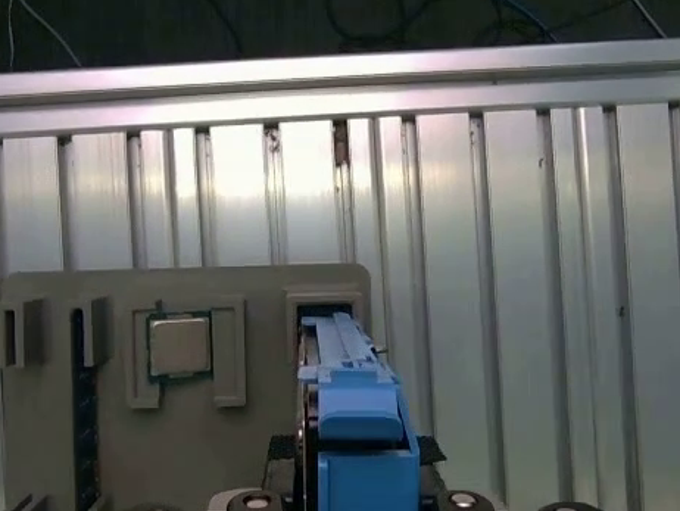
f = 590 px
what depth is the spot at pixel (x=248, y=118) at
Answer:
approx. 334 mm
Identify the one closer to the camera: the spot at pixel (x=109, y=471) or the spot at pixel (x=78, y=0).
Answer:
the spot at pixel (x=109, y=471)
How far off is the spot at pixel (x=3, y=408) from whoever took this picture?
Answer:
approx. 327 mm
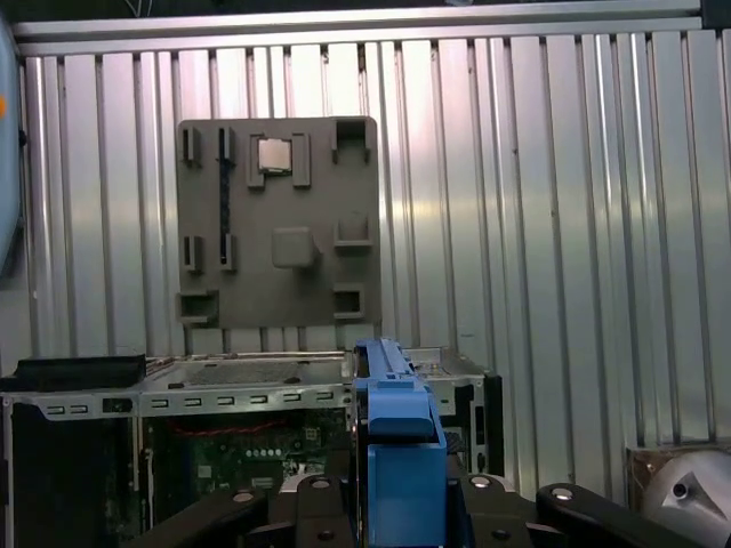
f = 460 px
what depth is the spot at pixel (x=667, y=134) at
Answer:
approx. 497 mm
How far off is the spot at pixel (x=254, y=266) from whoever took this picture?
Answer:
approx. 467 mm
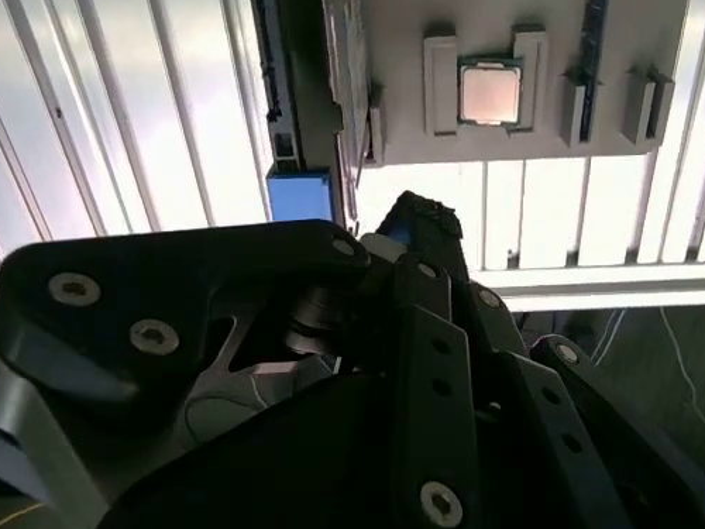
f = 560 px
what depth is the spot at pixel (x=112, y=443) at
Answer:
approx. 71 mm
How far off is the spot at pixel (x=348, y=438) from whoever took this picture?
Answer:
approx. 76 mm
